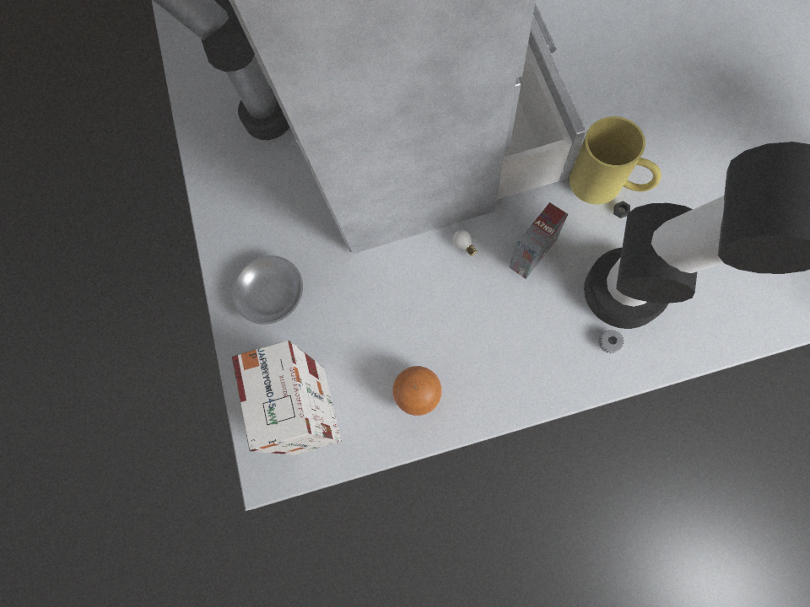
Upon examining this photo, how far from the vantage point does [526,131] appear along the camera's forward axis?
2.652 feet

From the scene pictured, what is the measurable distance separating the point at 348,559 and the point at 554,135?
3.838 feet

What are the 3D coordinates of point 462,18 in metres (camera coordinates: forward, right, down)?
(0.430, 0.045, -0.221)

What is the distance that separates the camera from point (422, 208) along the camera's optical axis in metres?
0.716

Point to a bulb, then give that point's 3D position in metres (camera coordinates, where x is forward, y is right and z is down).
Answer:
(464, 242), at (0.755, 0.081, -0.083)

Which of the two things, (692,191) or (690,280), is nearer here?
(690,280)

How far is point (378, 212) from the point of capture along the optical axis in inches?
27.19

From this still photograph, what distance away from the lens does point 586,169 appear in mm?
718

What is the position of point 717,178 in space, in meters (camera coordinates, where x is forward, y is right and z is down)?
(0.775, 0.435, -0.174)

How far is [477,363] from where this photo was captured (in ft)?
2.392

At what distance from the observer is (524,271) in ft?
2.419

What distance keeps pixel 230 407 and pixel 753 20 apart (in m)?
0.952

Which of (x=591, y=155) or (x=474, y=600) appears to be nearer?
(x=591, y=155)

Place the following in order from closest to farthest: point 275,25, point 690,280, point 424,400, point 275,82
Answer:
point 275,25, point 275,82, point 690,280, point 424,400

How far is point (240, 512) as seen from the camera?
1479 mm

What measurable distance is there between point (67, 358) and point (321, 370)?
1288 millimetres

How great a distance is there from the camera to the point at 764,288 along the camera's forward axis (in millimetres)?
726

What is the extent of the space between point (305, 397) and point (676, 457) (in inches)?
47.33
